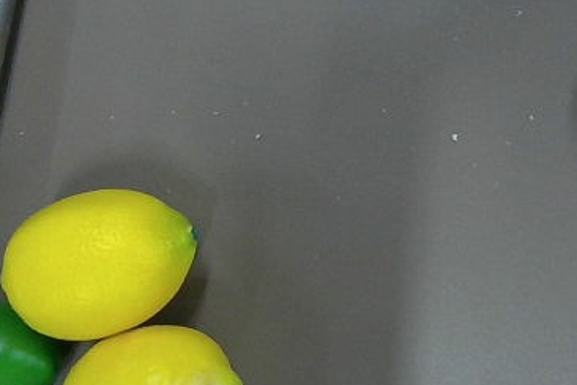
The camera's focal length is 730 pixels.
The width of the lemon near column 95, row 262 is 84 millimeters.
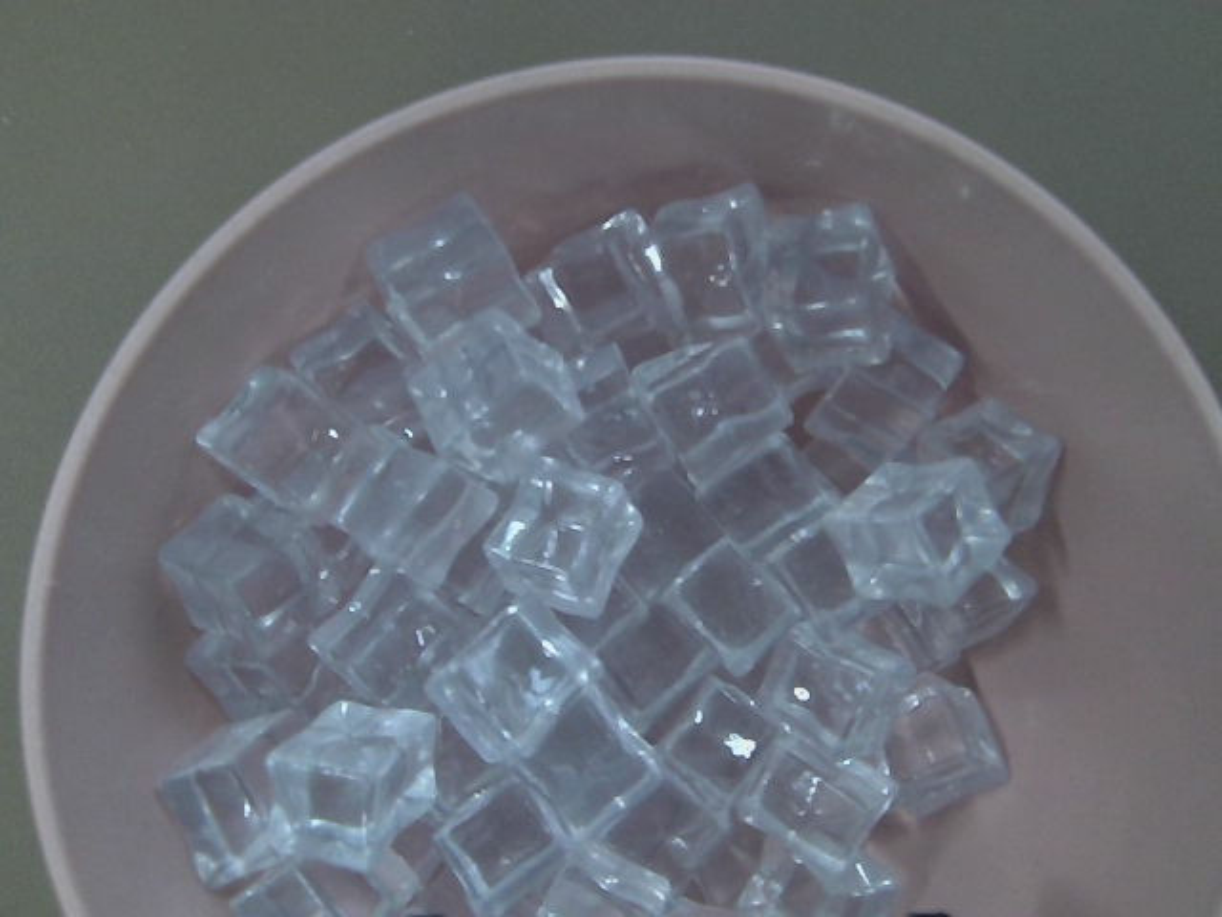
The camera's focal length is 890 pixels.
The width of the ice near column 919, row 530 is 30 millimeters.
